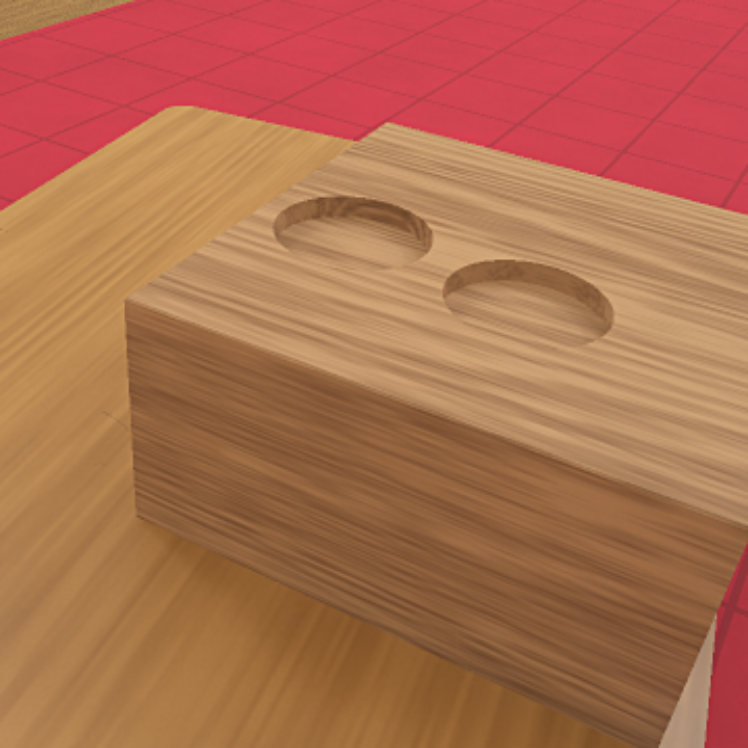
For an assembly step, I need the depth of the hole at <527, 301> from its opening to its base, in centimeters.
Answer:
0.6
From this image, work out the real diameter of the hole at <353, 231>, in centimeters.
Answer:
4.0
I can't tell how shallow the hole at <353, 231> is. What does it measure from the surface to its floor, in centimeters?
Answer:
0.6
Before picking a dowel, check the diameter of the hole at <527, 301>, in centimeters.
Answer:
3.8
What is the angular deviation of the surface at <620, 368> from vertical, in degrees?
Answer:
90
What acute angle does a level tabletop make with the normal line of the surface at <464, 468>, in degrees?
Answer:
0
